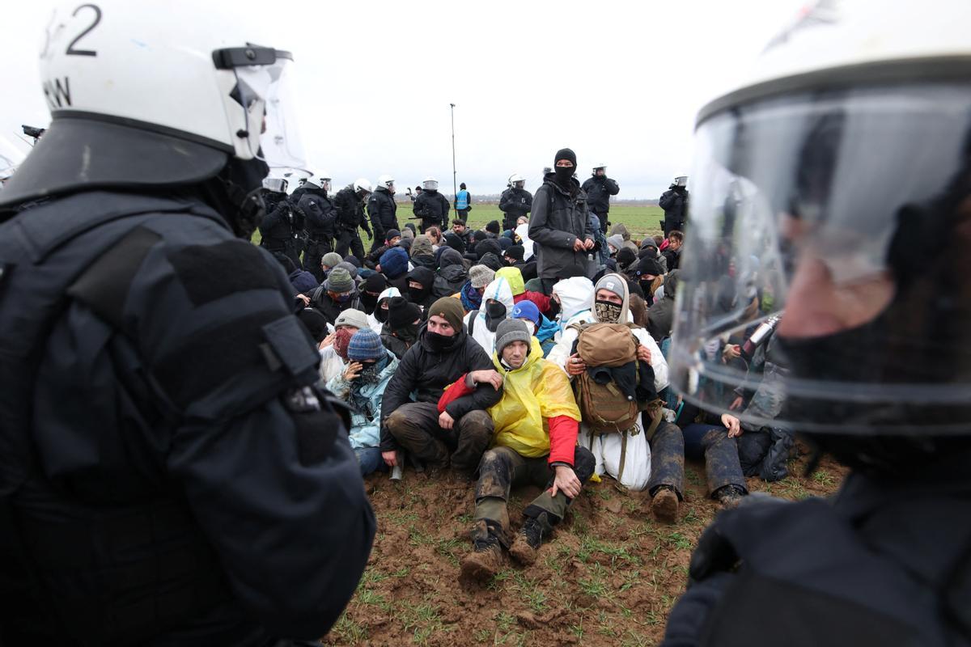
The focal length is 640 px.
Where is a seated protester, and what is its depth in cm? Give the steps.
Position in the image: (523, 451)
Edges: (515, 560), (524, 323)
Size in pixels = sqrt((524 - 515)^2 + (560 - 323)^2) = 237 px
True size: about 106.2 cm
Depth = focal length * true size / size in pixels = 640 * 106.2 / 237 = 286.8 cm
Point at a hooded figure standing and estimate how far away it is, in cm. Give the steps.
Position in the image: (561, 224)
Edges: (548, 292), (562, 149)
Size in pixels = sqrt((562 - 548)^2 + (292 - 149)^2) = 144 px
True size: about 93.6 cm
Depth = focal length * true size / size in pixels = 640 * 93.6 / 144 = 416.0 cm
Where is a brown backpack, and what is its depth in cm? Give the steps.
Position in the image: (608, 394)
Edges: (599, 323), (616, 433)
Size in pixels = sqrt((616 - 599)^2 + (433 - 323)^2) = 111 px
True size: about 50.6 cm
Depth = focal length * true size / size in pixels = 640 * 50.6 / 111 = 291.7 cm
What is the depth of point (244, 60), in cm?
135.3
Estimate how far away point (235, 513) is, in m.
1.134
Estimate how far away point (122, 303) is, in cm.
110.2
